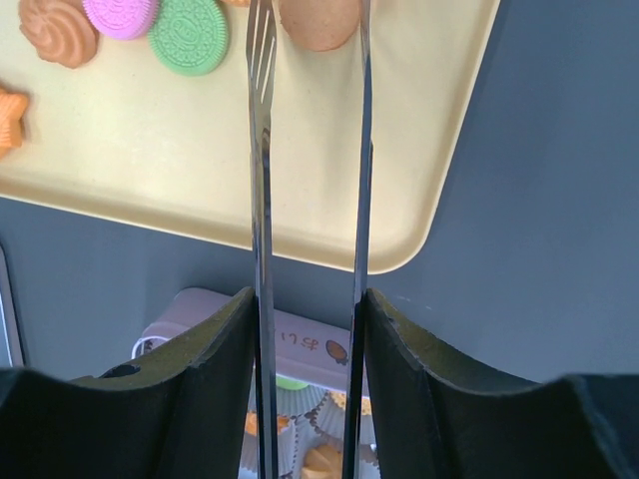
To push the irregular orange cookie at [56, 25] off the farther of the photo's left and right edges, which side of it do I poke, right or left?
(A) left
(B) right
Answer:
A
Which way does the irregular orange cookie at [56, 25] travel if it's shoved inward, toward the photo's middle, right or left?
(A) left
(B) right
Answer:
B
